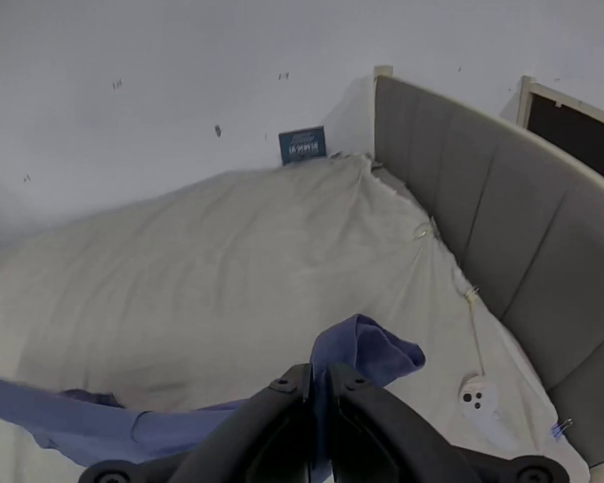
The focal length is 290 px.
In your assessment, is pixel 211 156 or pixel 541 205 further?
pixel 211 156

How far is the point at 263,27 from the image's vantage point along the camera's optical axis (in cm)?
80.3

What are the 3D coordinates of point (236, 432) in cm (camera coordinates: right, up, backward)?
(-1.8, -4.8, -6.2)

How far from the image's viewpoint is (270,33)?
82.0 centimetres

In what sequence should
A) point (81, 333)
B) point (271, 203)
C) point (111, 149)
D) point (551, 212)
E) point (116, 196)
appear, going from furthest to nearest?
point (116, 196) → point (111, 149) → point (271, 203) → point (81, 333) → point (551, 212)

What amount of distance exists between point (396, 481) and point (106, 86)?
1246 mm

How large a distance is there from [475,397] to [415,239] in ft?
1.229

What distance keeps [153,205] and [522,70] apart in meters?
1.758

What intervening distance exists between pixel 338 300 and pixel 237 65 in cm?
85.7

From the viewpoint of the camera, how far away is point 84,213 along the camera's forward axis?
109.2cm

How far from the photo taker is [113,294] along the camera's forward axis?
2.092ft

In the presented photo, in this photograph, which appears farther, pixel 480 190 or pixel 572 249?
pixel 480 190

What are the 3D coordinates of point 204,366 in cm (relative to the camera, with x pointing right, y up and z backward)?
(-18.0, -22.4, -47.2)

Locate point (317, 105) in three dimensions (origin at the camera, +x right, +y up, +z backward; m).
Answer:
(0.052, 0.513, -1.009)

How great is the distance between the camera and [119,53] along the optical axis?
0.754 meters

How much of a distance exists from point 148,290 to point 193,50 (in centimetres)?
79.4

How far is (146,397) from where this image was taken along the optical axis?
42.9 centimetres

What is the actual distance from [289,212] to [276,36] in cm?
63.4

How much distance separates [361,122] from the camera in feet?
3.514

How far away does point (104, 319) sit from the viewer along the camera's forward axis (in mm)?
576

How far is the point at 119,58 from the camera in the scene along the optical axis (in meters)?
0.766

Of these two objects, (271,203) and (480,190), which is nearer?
(480,190)

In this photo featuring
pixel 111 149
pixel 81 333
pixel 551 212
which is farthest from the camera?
pixel 111 149
